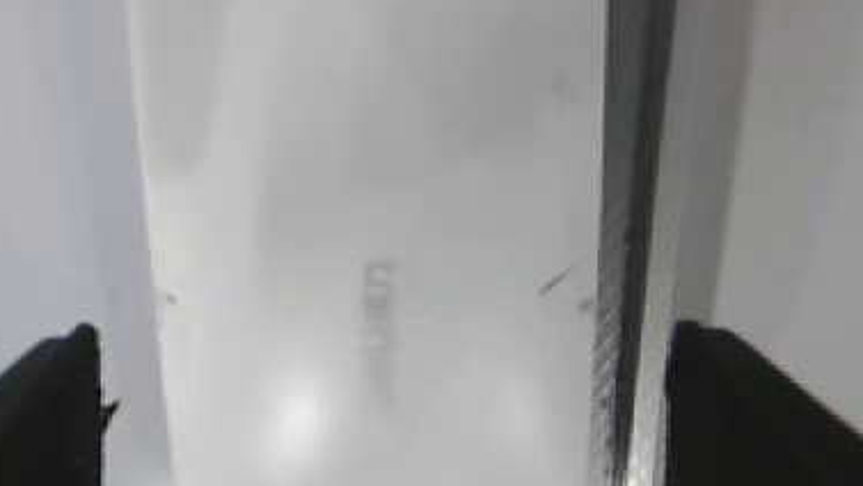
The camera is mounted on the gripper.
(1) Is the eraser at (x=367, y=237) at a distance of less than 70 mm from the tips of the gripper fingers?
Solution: Yes.
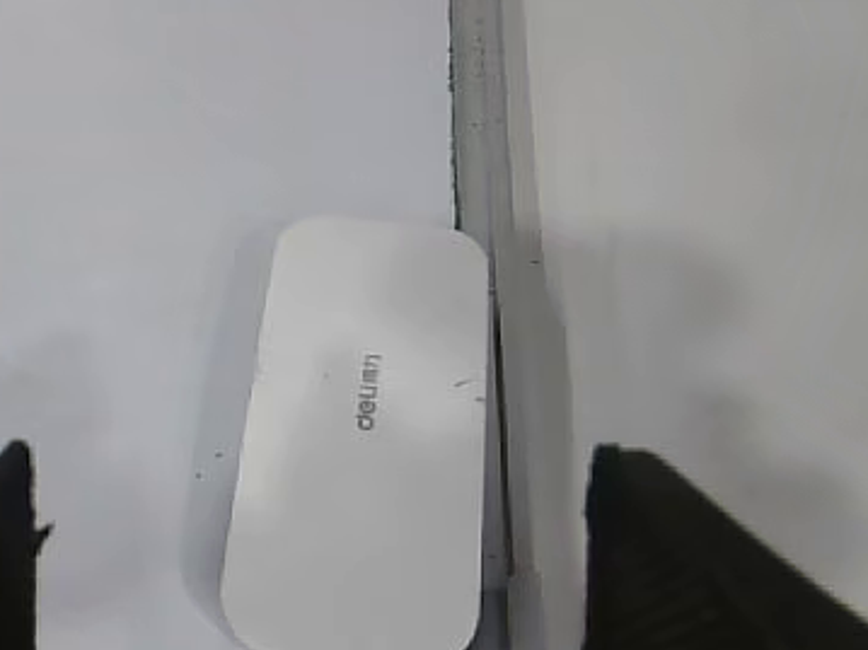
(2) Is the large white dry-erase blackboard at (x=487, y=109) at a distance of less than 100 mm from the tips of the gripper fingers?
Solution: No.
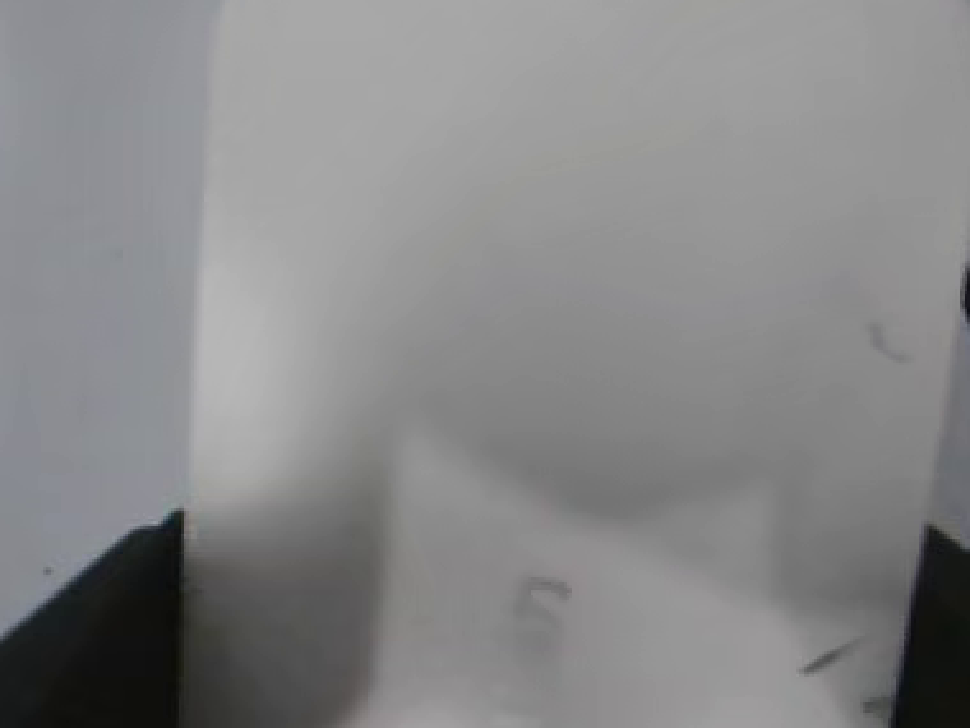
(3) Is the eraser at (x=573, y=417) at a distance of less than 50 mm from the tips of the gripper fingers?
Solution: Yes.
